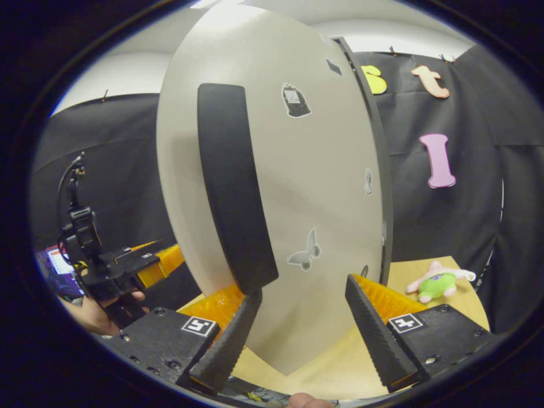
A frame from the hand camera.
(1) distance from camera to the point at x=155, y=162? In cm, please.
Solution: approx. 70.5 cm
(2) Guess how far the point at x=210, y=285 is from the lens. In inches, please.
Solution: approx. 4.6 in
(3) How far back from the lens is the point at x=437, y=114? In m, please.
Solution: approx. 0.551 m
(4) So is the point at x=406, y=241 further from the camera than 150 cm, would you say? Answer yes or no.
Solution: no
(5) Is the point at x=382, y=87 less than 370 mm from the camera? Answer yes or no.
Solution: no
